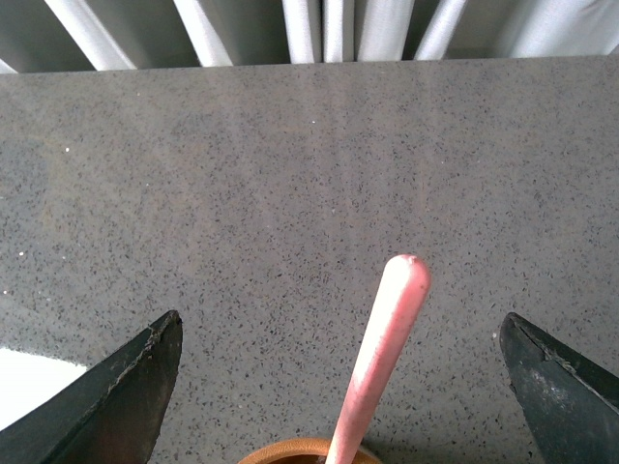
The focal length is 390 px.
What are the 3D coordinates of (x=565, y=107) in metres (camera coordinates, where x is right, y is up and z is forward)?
(0.228, 0.115, 0.339)

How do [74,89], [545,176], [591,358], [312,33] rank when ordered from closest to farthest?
[591,358] < [545,176] < [312,33] < [74,89]

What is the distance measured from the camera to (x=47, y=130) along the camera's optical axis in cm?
39.4

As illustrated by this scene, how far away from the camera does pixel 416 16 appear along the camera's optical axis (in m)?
0.355

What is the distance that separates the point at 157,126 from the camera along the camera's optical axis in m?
0.381

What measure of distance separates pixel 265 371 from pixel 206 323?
0.057 meters

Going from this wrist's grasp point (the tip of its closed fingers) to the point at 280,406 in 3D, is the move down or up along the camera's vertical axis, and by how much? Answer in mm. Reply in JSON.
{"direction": "down", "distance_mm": 89}

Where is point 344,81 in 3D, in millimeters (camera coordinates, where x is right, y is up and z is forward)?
(35, 154, 382)

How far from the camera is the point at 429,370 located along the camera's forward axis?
252 mm

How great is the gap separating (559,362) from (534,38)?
0.390 m

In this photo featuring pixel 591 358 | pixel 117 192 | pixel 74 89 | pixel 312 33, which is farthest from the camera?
pixel 74 89

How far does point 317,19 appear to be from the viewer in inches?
14.31

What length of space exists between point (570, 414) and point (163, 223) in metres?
0.310

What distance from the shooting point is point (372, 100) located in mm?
367

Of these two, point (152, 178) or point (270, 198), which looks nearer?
point (270, 198)

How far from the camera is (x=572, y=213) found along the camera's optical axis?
0.961 feet

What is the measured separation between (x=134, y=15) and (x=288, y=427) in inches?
16.28

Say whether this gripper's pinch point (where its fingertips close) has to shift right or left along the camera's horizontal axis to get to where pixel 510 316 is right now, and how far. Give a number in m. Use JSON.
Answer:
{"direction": "right", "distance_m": 0.043}

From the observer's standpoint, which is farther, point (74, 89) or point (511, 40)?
point (74, 89)

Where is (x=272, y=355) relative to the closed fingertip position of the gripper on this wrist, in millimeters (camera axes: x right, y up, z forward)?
(-34, -60, 167)

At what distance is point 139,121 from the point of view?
1.266 ft

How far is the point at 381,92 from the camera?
1.213ft

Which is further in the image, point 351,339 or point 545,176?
point 545,176

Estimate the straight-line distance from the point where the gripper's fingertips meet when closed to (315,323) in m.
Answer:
0.178

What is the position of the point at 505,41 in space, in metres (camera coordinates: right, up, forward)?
(0.198, 0.198, 0.385)

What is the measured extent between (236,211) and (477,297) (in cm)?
19.9

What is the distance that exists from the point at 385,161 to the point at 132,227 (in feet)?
0.737
